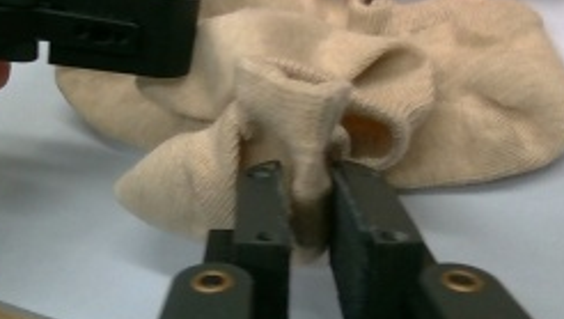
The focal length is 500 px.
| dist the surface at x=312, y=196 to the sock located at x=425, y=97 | 0.039 meters |
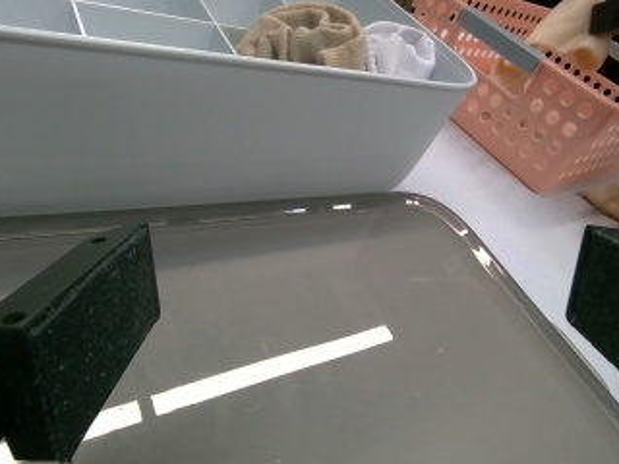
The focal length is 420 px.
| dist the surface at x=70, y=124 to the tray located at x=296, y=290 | 0.102 meters |
